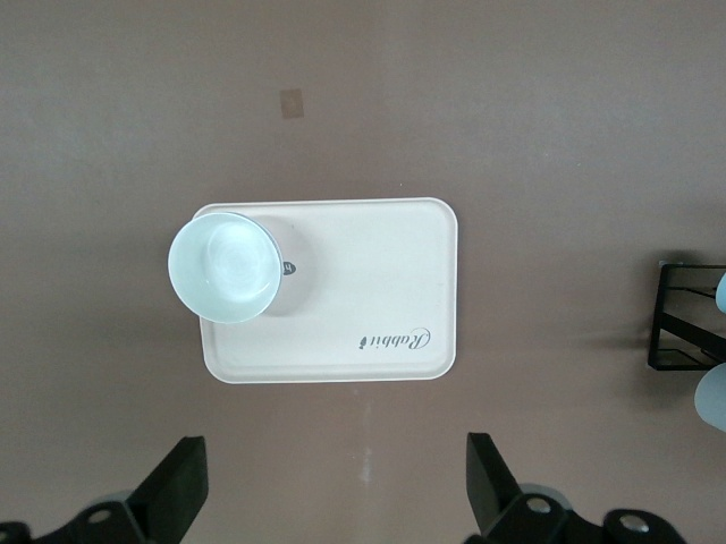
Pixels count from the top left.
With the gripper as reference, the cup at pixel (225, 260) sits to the left.
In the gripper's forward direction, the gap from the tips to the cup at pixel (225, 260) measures 34.4 cm.
